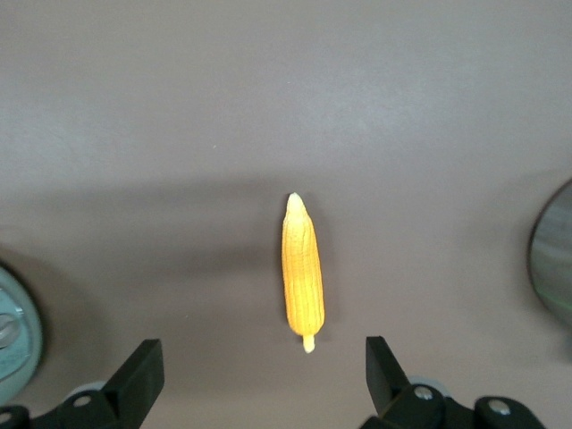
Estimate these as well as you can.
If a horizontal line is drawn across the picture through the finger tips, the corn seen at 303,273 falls above it.
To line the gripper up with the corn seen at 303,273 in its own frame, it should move 32 mm right and 42 mm down.
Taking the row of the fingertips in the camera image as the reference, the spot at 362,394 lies below it.
